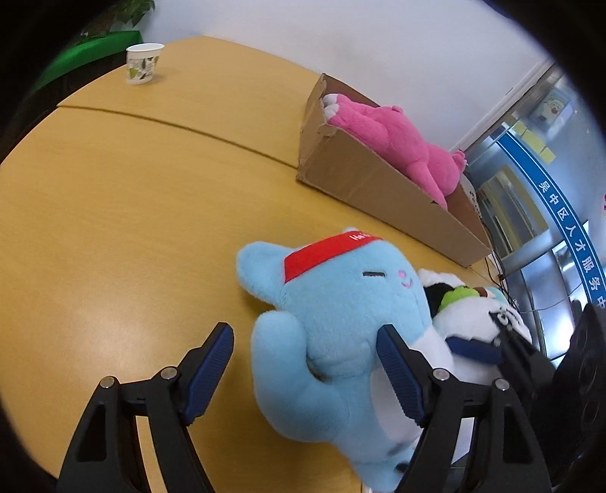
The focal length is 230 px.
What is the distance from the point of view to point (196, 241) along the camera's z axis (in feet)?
0.60

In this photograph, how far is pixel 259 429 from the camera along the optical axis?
0.444ft

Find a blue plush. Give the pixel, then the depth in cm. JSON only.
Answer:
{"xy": [341, 303], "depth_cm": 12.5}

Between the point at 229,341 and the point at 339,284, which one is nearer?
the point at 229,341

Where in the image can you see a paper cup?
(144, 68)

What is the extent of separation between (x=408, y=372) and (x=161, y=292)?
16.5 centimetres

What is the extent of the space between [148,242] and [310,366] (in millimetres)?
155

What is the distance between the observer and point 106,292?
12.5 cm

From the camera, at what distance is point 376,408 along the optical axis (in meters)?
0.11

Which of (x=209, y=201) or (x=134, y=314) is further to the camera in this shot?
(x=209, y=201)

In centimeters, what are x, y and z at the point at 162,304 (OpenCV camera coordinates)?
(-10.4, 3.0, 14.6)

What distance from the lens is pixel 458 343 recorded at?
15.0cm

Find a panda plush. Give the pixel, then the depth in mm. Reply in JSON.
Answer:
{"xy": [477, 319], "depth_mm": 174}

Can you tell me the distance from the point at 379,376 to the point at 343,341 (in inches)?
1.19

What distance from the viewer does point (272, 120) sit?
329mm

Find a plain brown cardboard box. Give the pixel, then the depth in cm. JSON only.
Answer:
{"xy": [379, 182], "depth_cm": 25.9}

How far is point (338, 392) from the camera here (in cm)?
11.6

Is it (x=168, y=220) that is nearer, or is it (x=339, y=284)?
(x=339, y=284)

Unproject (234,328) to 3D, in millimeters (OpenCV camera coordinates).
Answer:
(-52, 49, 166)

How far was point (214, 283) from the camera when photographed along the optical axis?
0.572 feet
